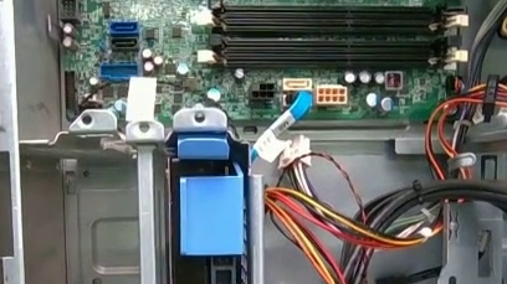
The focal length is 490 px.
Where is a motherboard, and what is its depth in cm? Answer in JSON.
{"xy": [249, 4], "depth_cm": 29.7}
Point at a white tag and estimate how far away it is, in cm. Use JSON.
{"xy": [142, 94], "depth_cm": 24.1}
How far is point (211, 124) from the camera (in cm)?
15.9
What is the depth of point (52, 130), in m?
0.28
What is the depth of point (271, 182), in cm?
31.4
